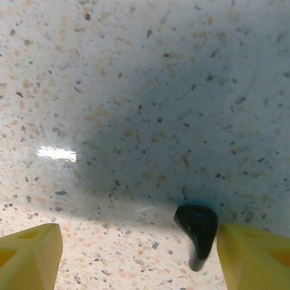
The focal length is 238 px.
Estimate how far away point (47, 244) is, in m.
0.081
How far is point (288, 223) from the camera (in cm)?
8.9
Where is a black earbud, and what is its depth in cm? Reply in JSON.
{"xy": [198, 231], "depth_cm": 9.0}
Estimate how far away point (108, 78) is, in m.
0.085
